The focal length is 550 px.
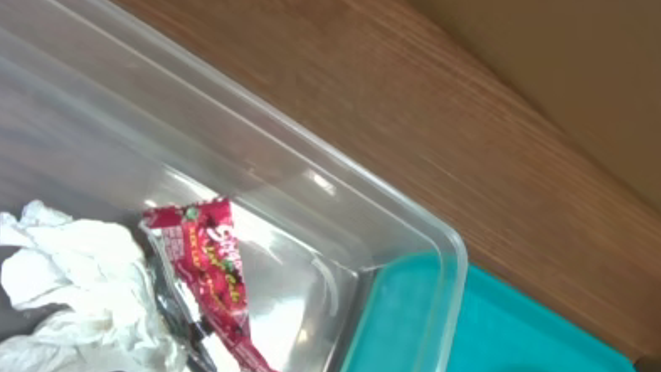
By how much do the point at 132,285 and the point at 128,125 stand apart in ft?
0.301

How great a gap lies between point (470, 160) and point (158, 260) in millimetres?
266

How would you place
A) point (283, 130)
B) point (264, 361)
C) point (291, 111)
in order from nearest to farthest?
point (283, 130), point (264, 361), point (291, 111)

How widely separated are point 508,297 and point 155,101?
0.951 feet

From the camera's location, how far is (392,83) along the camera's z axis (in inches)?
17.15

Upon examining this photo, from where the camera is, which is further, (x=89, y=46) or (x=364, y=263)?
(x=364, y=263)

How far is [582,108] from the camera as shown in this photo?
1.568 ft

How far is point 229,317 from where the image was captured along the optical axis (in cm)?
29.4

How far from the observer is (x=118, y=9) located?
0.812 feet

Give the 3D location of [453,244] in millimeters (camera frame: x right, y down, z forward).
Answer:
(66, 32, 287)

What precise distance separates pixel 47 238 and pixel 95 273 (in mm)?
27

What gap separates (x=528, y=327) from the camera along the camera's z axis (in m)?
0.428

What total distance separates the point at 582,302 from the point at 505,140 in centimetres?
16.5

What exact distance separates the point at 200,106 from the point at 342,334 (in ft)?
0.553

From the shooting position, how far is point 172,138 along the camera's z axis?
324 mm

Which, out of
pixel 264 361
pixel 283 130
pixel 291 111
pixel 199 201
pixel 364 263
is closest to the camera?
pixel 283 130

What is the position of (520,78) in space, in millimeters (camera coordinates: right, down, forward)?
(173, -98, 483)

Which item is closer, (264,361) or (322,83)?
(264,361)

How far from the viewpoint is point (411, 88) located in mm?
444

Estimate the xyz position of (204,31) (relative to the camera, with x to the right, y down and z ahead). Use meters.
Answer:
(-0.081, -0.101, 0.378)

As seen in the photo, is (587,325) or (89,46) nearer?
(89,46)

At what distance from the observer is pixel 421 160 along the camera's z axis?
430mm

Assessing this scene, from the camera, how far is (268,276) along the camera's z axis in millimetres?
341
